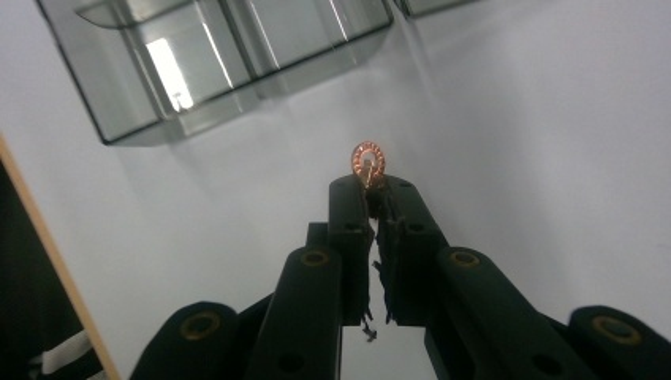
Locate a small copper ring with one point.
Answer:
(367, 160)

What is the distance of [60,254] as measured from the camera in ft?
0.594

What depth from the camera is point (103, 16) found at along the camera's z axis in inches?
6.50

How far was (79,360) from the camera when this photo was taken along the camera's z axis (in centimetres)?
18.3

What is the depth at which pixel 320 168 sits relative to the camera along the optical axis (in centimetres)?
17.9

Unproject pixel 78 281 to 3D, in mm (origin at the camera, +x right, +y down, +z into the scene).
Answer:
(-137, 49, 182)

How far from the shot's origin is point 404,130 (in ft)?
0.583

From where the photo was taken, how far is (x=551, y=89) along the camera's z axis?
0.582 feet

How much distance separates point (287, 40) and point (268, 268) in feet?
0.386

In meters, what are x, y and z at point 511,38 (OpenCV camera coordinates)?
(0.090, -0.077, 0.175)

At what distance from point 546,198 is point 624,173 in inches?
1.71

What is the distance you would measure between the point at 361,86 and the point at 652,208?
17.0 centimetres

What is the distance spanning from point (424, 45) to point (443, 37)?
0.034ft

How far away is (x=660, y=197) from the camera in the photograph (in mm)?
183

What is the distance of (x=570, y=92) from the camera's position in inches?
6.99
